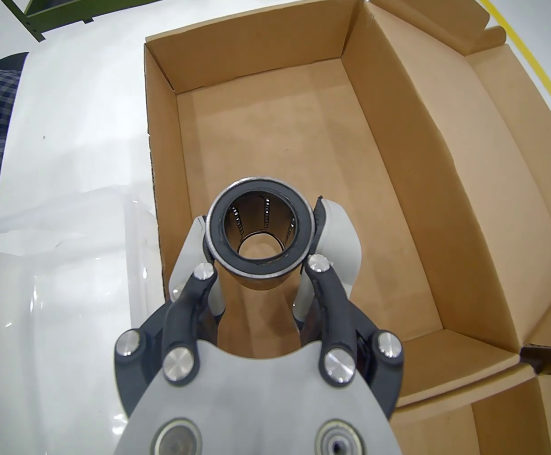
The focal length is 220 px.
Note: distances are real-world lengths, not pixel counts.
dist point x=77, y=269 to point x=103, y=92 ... 0.22 m
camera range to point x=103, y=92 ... 0.24 m
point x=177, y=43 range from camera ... 0.18 m
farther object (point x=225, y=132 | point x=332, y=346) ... Point x=225, y=132
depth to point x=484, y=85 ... 0.25 m
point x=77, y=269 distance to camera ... 0.20 m
